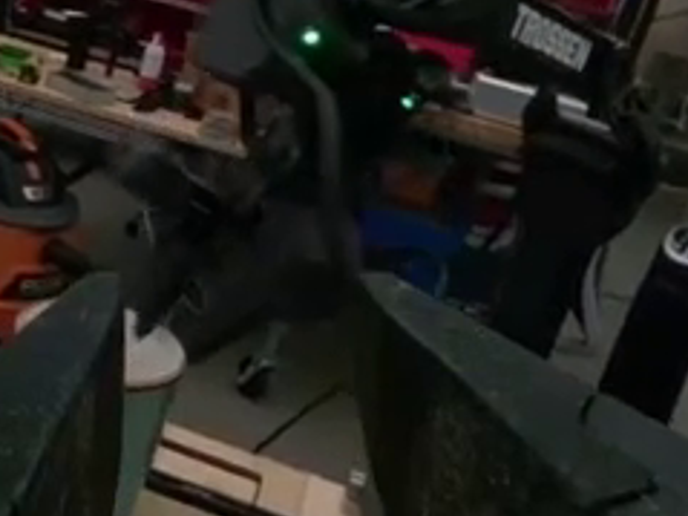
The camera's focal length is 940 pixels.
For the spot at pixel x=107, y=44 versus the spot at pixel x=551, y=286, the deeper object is the spot at pixel x=107, y=44.
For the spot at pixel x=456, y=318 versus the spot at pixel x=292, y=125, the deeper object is the spot at pixel x=292, y=125.
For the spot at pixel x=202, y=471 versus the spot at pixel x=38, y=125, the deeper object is the spot at pixel x=38, y=125.
